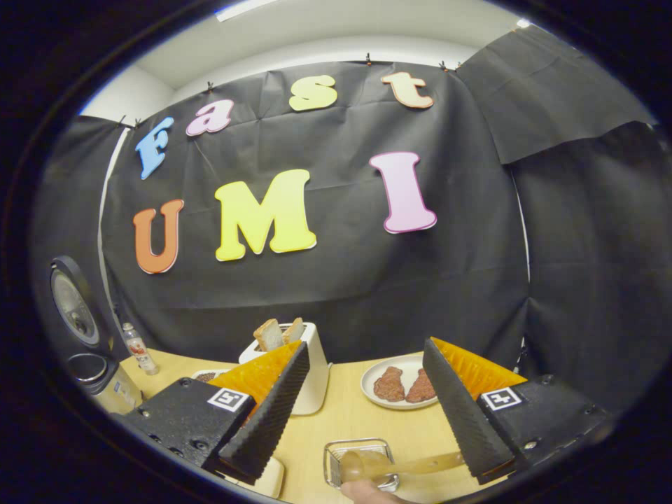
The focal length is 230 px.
Which of the spot at pixel column 255, row 191 and the spot at pixel column 456, row 318 is at the front, depth-wise? Answer: spot at pixel column 456, row 318
Tell me by how much the spot at pixel column 516, row 371 is farther from the camera than the spot at pixel column 280, row 407. Use inches. Digits only. Answer: 20.3
If I'm looking through this camera, how far away is the spot at pixel column 442, row 221? Use inches. Digits only. Answer: 25.1
Estimate the distance from the camera to the spot at pixel column 262, row 162. Use inches. Digits only. Answer: 28.2
From the camera, how far is the spot at pixel column 346, row 217? Use inches. Digits only. Answer: 26.3
The spot at pixel column 456, row 318 is how far from the spot at pixel column 346, row 217? Use inches. Digits only. Answer: 20.1
